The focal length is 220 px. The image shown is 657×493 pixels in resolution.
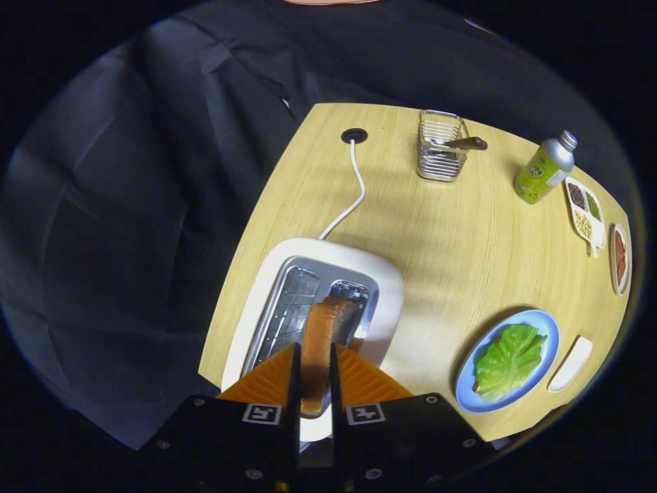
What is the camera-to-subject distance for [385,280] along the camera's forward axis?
17.0cm

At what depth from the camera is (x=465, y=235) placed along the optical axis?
1.046ft

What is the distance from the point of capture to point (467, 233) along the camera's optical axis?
31.9 centimetres

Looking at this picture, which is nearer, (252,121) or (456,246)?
(456,246)

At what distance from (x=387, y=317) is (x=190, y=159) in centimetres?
73.4

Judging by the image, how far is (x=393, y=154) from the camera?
0.405 m

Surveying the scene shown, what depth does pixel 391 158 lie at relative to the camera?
0.403 metres

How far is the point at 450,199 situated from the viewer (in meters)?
0.345

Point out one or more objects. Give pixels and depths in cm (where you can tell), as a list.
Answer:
- white toaster [382,287]: 16.9 cm
- green bottle [545,169]
- small white tray [571,362]
- wooden table [441,233]: 33.3 cm
- wire basket [441,147]
- divided spice dish [585,213]

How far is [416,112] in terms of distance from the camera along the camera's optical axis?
42.9cm

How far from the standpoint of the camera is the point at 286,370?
10.4cm

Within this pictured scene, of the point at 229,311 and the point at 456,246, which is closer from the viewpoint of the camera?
the point at 456,246

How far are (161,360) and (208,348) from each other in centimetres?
25.7

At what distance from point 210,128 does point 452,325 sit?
89.3cm

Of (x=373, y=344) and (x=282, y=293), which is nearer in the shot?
(x=373, y=344)

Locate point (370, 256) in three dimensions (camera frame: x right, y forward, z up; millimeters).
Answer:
(34, 180, -9)

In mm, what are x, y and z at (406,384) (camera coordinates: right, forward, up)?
(125, 271, -244)

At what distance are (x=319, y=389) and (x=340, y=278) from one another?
10.1 centimetres
